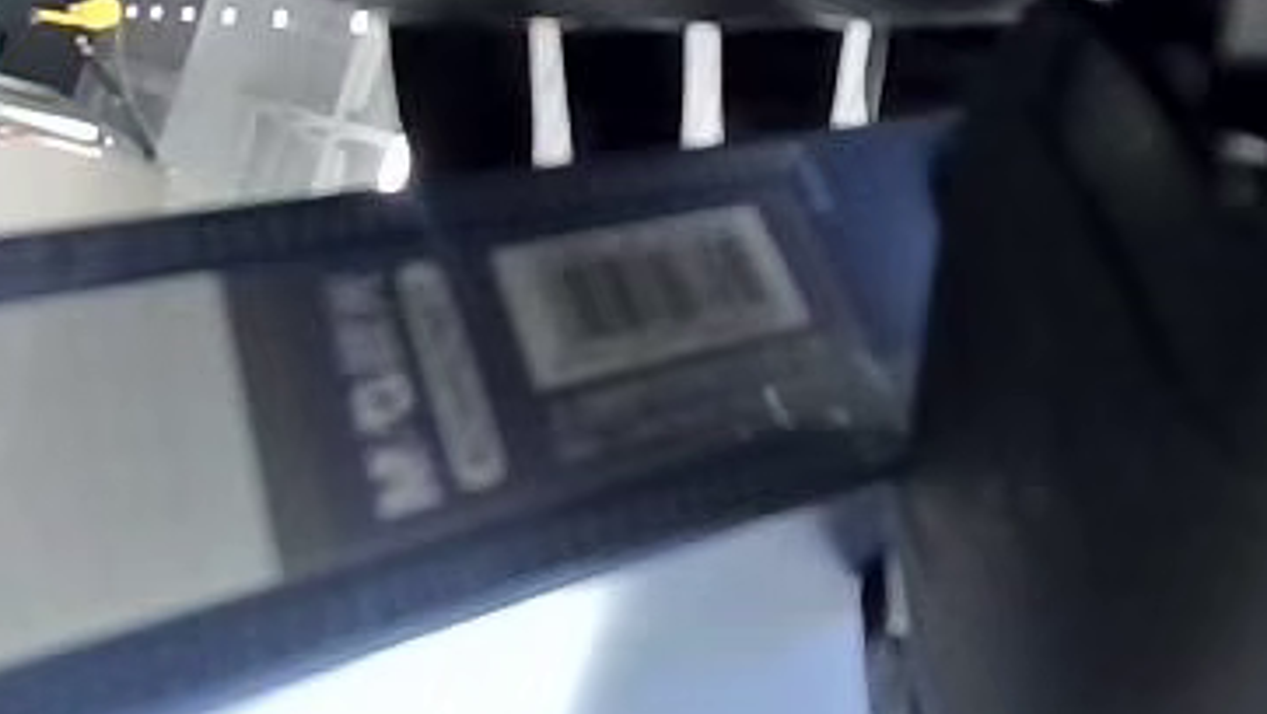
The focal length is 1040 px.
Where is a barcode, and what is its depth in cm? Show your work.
Pixel: (614, 299)
Edges: (517, 321), (782, 257)
Span in the image = √((782 − 517)² + (321 − 257)²) = 273 px
Physical span ≈ 2.3 cm
Distance = focal length × physical span ÷ span in the image = 1040 × 2.3 ÷ 273 = 8.8 cm
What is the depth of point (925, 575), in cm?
7.0
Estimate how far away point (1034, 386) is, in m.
0.055
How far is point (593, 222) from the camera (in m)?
0.088
